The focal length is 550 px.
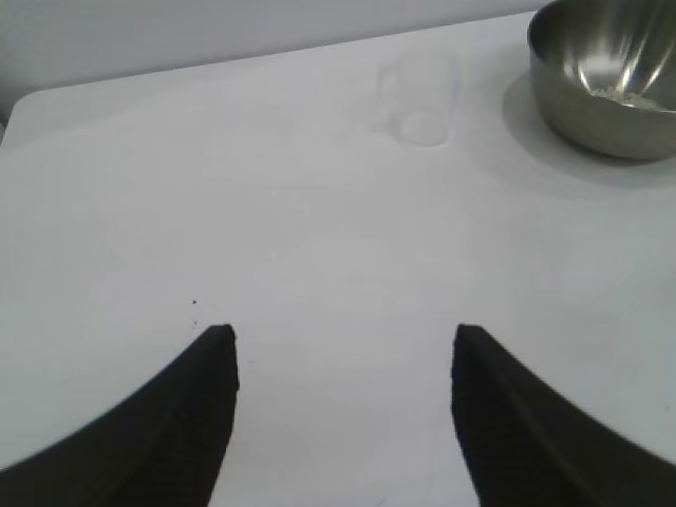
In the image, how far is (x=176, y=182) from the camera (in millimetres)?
548

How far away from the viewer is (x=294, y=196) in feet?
1.723

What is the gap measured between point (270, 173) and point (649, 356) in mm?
363

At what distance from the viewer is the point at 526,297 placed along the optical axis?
43.3cm

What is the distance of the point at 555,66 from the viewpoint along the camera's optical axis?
0.581 metres

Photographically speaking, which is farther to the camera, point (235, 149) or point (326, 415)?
point (235, 149)

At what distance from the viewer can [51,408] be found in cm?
40.0

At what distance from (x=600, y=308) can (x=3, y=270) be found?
19.78 inches

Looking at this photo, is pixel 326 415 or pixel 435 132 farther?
pixel 435 132

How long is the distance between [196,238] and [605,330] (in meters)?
0.348

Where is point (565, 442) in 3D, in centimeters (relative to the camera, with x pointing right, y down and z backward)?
(3.0, 2.8, -7.6)

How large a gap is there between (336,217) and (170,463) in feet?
1.408

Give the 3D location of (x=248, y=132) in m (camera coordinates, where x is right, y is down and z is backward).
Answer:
(-0.104, -0.116, -0.593)

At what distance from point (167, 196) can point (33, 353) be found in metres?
0.182

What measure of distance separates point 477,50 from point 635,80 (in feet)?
0.590

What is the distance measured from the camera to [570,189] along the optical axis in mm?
506

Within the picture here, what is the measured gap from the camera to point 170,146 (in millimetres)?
586

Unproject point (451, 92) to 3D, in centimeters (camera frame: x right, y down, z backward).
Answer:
(12.0, -16.6, -61.7)

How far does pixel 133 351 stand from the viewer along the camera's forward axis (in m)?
0.426

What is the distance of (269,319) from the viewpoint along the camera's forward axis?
0.437m

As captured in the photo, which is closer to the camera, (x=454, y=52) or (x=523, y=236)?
(x=523, y=236)
